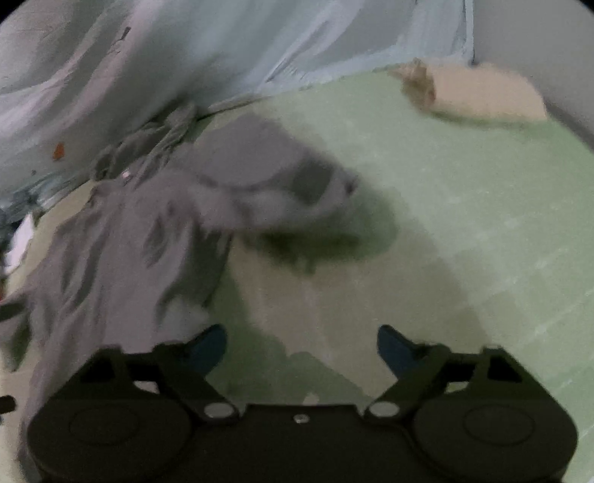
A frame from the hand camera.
<question>Distance from camera: which is greater, point (311, 373) or point (365, 255)?</question>
<answer>point (365, 255)</answer>
<question>how far is point (359, 149) from point (115, 148) in real life</question>
<answer>18.6in</answer>
<question>farther from camera: point (336, 380) or point (359, 149)?</question>
<answer>point (359, 149)</answer>
<question>How far is it from point (336, 380) over to point (505, 175)?</question>
<answer>10.1in</answer>
<question>Can you tell how far point (115, 148) is from the camera?</question>
<answer>18.3in</answer>
